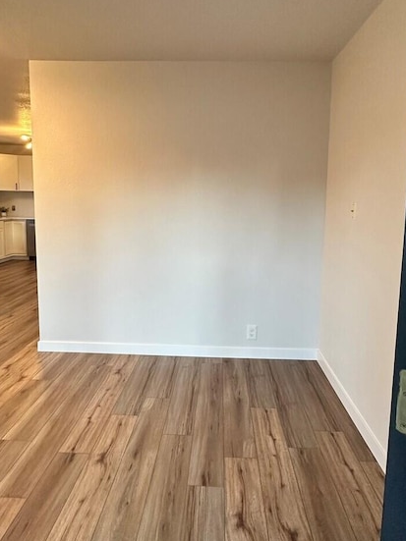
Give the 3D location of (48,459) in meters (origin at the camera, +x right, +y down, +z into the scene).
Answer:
(-0.79, 0.95, 1.91)

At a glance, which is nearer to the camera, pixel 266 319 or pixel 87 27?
pixel 87 27

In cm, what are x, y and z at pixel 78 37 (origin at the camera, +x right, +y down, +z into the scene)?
(-86, -161, 222)

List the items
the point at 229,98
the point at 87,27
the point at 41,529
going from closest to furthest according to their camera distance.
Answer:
the point at 41,529
the point at 87,27
the point at 229,98

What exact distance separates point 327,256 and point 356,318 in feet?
2.24

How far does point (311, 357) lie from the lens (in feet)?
9.91

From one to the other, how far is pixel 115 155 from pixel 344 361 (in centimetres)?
232

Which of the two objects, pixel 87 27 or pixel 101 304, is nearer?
pixel 87 27

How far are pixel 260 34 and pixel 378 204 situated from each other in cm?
136

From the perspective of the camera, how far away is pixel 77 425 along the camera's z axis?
2179mm

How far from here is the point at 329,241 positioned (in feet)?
8.70

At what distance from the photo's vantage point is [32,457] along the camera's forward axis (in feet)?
6.31

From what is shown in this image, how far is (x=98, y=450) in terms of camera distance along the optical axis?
1976 mm

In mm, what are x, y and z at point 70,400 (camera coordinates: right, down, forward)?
(-888, 849, 2445)

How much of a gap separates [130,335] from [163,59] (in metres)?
2.30

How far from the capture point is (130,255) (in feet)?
9.65

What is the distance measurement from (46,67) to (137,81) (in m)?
0.74

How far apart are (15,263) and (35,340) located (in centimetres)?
422

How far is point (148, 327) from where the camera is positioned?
3.06 metres

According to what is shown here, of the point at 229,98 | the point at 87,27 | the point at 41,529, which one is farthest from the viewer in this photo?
the point at 229,98

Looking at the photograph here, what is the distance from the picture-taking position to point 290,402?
2.42 metres

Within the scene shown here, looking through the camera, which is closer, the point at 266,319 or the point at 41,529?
the point at 41,529

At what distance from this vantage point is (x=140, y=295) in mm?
2998
